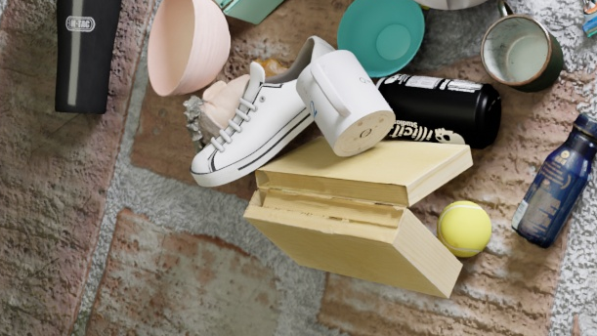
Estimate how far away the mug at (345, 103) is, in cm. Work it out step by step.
Edge pixels: (313, 57), (373, 146)
Actual size ≈ 12.7 cm
Size in pixels = √((373 - 313)² + (146 - 57)²) = 107 px
Focal length ≈ 900 px
Depth = focal length · actual size / size in pixels = 900 · 12.7 / 107 = 106.8 cm
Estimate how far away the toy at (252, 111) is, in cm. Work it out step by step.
Edge pixels: (279, 83), (214, 187)
Actual size ≈ 16.5 cm
Size in pixels = √((279 - 214)² + (187 - 83)²) = 123 px
Depth = focal length · actual size / size in pixels = 900 · 16.5 / 123 = 120.7 cm
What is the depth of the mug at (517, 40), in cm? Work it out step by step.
Edge pixels: (484, 33), (561, 71)
Actual size ≈ 10.3 cm
Size in pixels = √((561 - 484)² + (71 - 33)²) = 86 px
Depth = focal length · actual size / size in pixels = 900 · 10.3 / 86 = 107.8 cm
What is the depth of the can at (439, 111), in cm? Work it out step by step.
Edge pixels: (379, 90), (501, 104)
Actual size ≈ 15.2 cm
Size in pixels = √((501 - 379)² + (104 - 90)²) = 123 px
Depth = focal length · actual size / size in pixels = 900 · 15.2 / 123 = 111.2 cm
